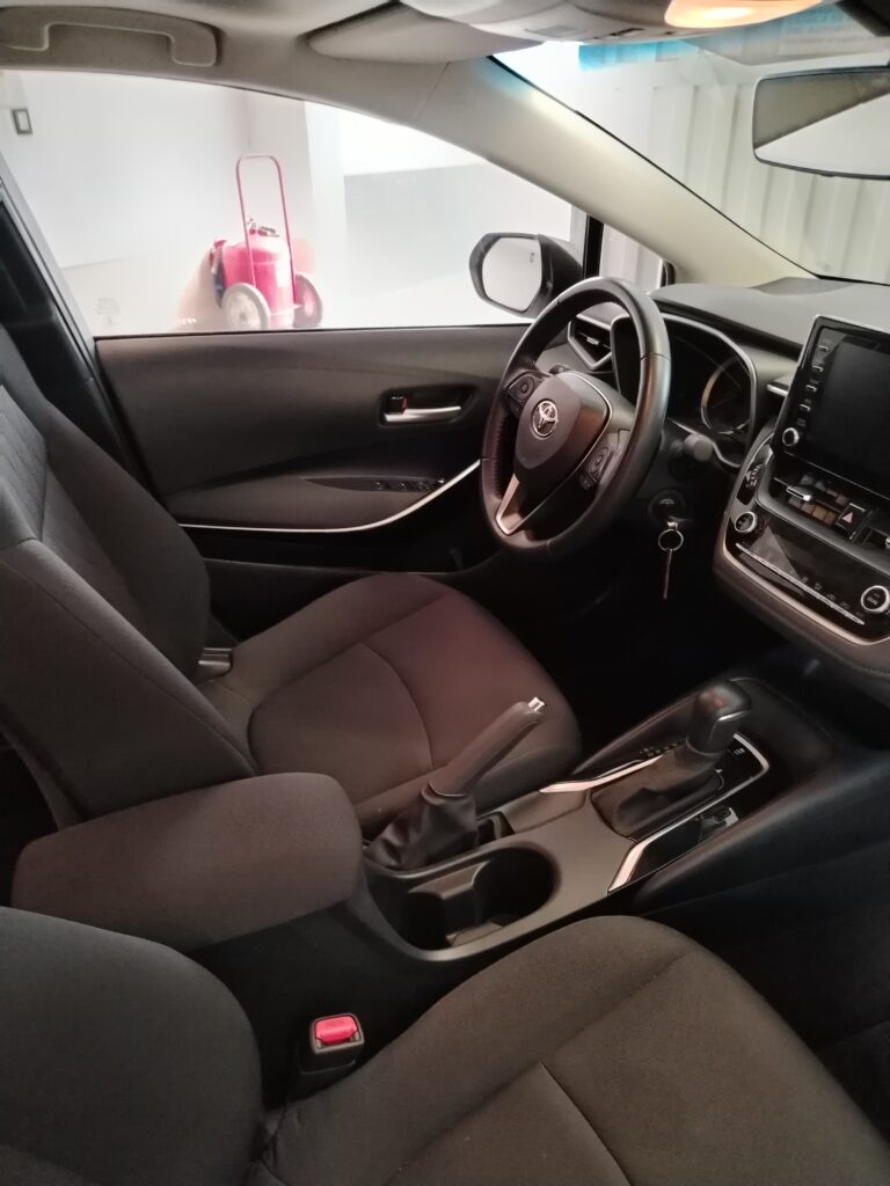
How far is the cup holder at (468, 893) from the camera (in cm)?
85.0
